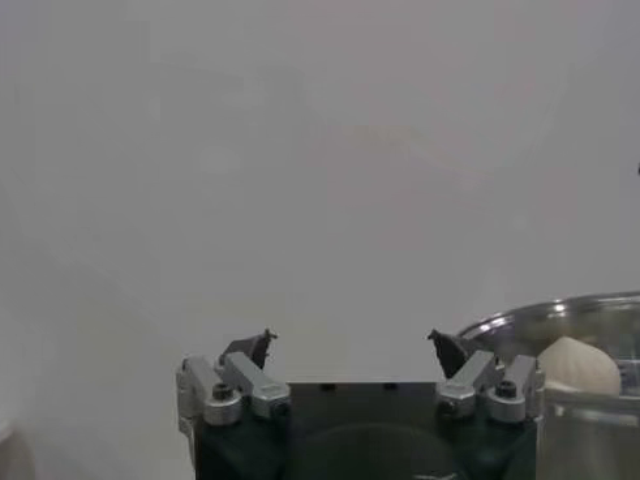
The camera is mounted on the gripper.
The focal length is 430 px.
Seen from the camera, point column 485, row 34 lies at a depth of 58.2cm.
Relative to the camera, point column 60, row 195 sits at a depth of 60.4cm.
The distance between the lens and point column 136, row 281 is 61.6cm.
A straight line from point column 68, row 350 to point column 183, row 451 would be 22.4cm long.
Measured from the camera, point column 541, row 185 is 60.4cm away.
The real-world distance between point column 60, row 195 and point column 485, row 34 is approximately 63.0cm.
The estimated distance from point column 325, row 238 to point column 136, row 281 is 27.7cm.
Point column 183, row 451 is at a depth of 63.9cm.
